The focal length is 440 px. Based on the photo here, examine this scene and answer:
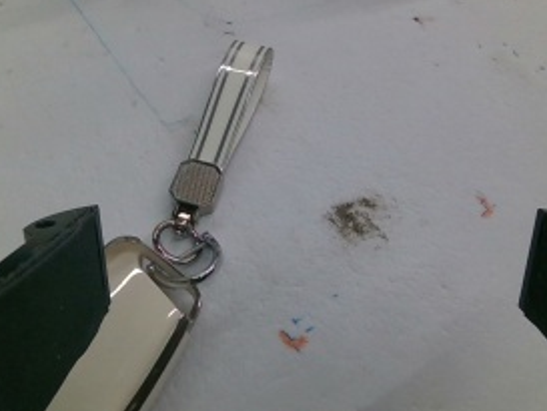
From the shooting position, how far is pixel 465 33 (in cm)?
25.6

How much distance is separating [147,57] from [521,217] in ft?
0.606

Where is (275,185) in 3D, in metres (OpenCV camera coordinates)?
(0.001, -0.008, 0.174)

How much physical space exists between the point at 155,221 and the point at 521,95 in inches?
7.72

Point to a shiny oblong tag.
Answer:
(135,337)

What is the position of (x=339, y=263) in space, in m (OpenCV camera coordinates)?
(0.024, 0.021, 0.156)

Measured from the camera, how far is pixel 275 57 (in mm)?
223

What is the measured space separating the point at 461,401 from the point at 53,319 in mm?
120

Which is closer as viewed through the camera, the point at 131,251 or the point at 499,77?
the point at 131,251

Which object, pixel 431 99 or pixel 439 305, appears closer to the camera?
pixel 439 305

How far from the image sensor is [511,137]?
20.6 centimetres

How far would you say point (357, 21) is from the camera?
9.90 inches

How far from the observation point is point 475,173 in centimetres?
18.9

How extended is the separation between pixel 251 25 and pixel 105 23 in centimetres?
7.7

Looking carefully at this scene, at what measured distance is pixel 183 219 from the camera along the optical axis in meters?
0.154

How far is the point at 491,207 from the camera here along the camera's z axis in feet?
0.588

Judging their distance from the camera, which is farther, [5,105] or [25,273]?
[5,105]

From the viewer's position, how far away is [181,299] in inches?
5.19

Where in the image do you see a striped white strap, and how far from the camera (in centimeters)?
(231, 111), 17.3 centimeters
